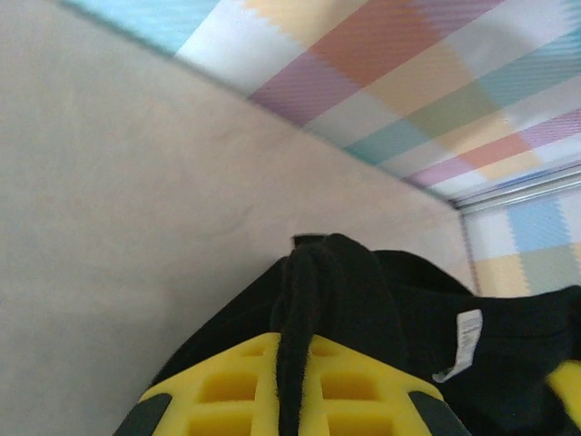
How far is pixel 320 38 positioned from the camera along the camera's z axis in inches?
12.07

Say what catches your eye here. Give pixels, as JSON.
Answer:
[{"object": "white label", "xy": [466, 339]}]

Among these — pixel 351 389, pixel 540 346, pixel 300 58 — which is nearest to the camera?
pixel 351 389

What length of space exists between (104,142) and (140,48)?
0.094 m

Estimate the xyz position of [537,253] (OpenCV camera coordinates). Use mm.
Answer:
(492, 68, 687)

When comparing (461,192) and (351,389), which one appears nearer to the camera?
(351,389)

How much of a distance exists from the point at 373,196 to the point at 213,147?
0.859 feet

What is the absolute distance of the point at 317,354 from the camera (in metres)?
0.079

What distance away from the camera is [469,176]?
0.640 m

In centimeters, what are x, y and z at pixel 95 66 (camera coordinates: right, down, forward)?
(-13.5, -10.9, 25.2)

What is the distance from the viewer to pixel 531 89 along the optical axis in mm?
405

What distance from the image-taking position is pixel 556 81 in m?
0.394

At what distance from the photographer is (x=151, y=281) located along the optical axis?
23.9 cm

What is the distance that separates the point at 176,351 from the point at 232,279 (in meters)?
0.073

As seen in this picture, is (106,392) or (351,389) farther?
(106,392)

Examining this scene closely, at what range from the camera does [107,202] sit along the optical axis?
0.763ft

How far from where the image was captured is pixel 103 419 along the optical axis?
0.651ft

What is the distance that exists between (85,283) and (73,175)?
0.068m
